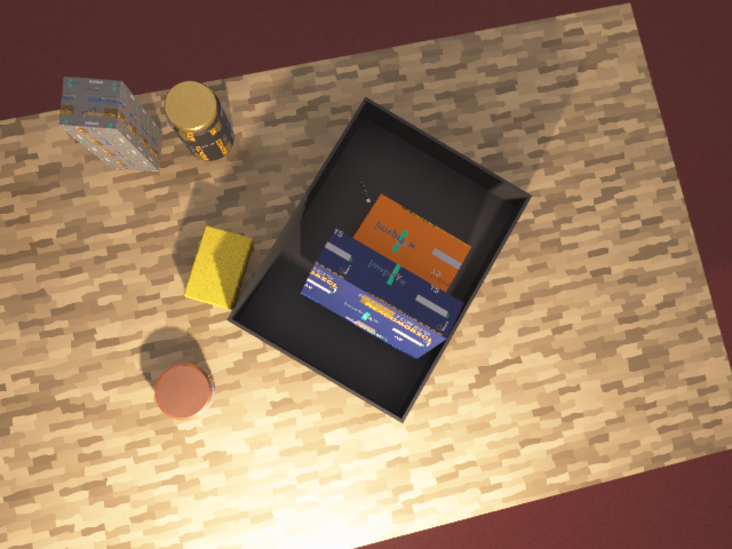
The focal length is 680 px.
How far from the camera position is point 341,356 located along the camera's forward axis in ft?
3.52

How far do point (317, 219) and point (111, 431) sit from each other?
45.4 cm

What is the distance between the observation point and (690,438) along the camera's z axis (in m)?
1.08

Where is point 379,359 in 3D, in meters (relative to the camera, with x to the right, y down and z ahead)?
(0.021, 0.135, 1.075)

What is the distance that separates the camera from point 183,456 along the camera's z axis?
105.0 centimetres

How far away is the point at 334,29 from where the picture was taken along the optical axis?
198.5 centimetres

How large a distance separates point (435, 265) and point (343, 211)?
0.19 meters

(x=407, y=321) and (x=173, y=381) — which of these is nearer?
(x=407, y=321)

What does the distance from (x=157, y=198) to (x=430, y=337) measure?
0.49 m

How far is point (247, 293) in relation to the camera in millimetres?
1008

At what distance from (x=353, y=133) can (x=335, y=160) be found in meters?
0.06

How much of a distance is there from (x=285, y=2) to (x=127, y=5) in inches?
17.62

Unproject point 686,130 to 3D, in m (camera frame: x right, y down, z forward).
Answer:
(0.961, -0.430, 1.998)

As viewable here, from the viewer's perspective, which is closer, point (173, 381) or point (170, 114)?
point (170, 114)

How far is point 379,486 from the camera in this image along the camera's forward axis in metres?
1.06

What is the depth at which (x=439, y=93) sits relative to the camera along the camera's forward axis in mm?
1131

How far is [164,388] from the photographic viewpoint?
1.02m

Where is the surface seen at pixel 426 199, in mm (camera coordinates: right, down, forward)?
(98, -123, 1107)

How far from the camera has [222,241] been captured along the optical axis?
1.06m

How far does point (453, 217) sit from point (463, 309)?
0.556 feet
